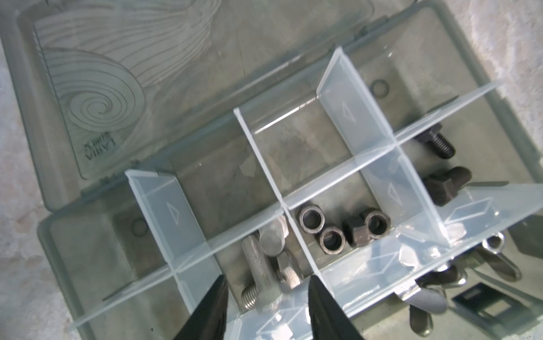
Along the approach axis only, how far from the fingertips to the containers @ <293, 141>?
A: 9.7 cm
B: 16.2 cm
A: 9.7 cm
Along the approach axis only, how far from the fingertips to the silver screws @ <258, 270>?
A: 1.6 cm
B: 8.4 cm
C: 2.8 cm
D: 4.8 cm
D: 4.8 cm
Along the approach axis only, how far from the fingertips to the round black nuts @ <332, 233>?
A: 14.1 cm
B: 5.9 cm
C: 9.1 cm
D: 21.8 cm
B: 5.9 cm
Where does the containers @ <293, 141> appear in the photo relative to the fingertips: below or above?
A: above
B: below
A: above
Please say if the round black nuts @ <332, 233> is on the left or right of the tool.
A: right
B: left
A: right
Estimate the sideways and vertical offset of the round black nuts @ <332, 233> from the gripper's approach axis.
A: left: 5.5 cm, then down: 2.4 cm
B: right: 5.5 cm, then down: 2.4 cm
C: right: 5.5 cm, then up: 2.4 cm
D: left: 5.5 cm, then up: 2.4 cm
B: right: 5.5 cm, then down: 2.4 cm
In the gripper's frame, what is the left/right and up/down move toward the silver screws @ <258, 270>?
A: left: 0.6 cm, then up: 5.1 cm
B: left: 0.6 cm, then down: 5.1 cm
B: left: 0.6 cm, then down: 5.1 cm
